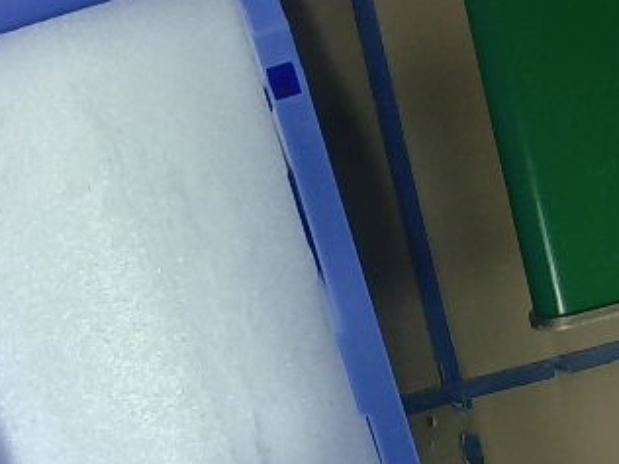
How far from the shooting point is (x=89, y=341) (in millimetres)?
404

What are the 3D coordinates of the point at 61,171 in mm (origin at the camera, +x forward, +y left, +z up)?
(396, 106, 26)

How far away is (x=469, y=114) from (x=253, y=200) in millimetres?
106

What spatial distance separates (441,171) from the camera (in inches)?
16.53

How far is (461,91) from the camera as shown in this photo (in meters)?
0.41

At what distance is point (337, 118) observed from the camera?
0.41 metres

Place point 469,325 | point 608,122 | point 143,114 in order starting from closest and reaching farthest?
point 608,122 < point 143,114 < point 469,325

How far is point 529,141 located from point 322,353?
0.429ft

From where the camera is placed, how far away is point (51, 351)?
1.325ft

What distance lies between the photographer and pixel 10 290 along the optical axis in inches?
15.77

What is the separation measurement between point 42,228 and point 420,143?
17.1 centimetres

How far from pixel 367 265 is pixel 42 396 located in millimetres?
158

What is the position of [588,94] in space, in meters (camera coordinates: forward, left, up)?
(0.352, -0.107, 0.053)

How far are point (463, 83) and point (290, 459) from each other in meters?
0.19

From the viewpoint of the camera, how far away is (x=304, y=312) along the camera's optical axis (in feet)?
1.33

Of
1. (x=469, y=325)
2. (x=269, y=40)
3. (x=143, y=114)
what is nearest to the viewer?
(x=269, y=40)

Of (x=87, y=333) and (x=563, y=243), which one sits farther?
(x=87, y=333)

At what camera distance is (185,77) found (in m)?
0.39

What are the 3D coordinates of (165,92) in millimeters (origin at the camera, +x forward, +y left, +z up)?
(392, 61, 59)

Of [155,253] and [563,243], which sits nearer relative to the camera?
[563,243]

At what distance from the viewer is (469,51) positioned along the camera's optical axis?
413mm

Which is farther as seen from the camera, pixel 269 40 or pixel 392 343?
pixel 392 343

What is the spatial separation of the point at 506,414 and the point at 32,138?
253 millimetres
